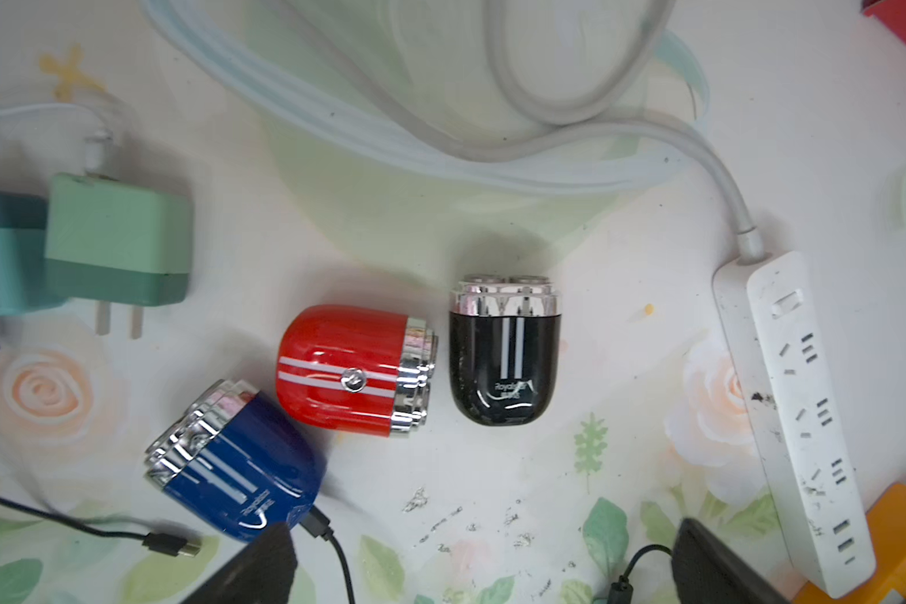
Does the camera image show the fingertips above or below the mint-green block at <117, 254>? below
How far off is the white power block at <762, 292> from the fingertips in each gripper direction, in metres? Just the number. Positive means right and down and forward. [0.154, -0.006, 0.139]
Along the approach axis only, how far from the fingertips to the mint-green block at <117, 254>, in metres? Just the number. 0.089
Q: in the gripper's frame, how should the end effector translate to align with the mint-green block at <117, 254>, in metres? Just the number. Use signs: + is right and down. [-0.149, -0.042]
